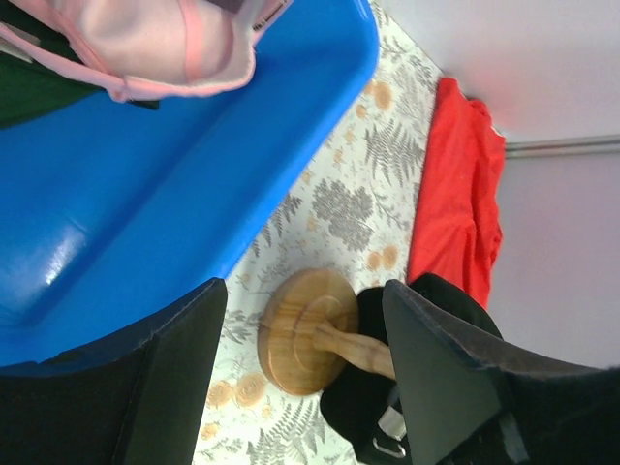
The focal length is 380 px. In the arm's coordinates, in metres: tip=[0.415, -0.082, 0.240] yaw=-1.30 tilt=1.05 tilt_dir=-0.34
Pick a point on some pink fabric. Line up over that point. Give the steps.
Pink fabric: pixel (142, 48)
Going straight down, the gripper lands at: (126, 246)
Error right in the image ~ 0.004 m
Error up in the image ~ 0.137 m
Image right, in the arm's axes = (cos(yaw), sin(yaw)) = (cos(-1.30), sin(-1.30)) = (0.267, -0.964)
Image up, in the arm's axes = (-sin(yaw), cos(yaw)) = (0.964, 0.267)
Move = error right * image right + error up * image up = 0.004 * (0.267, -0.964) + 0.137 * (0.964, 0.267) = (0.133, 0.033) m
Goal = tip + move = (0.415, -0.082) + (0.133, 0.033) = (0.548, -0.049) m
Length of the move = sqrt(0.133**2 + 0.033**2) = 0.137 m
Lined up before the move (within 0.02 m)? 0.137 >= 0.02, so no
